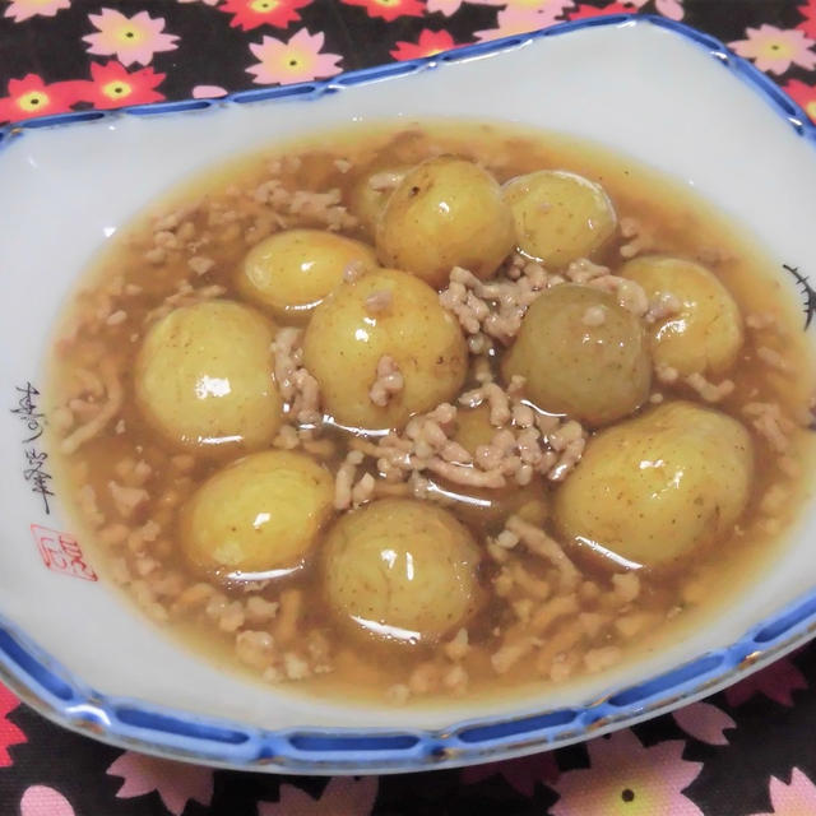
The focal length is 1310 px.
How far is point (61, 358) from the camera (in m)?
0.29
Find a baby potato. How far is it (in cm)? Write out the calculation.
Position in the image: (659, 486)
Endpoints: (560, 527), (751, 445)
Size in pixels = √((751 − 560)² + (527 − 445)²) = 208 px
Actual size ≈ 4.0 cm
Distance = focal length × actual size / size in pixels = 1310 × 4.0 / 208 = 25.2 cm
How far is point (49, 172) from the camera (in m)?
0.30
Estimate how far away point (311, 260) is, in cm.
28.7
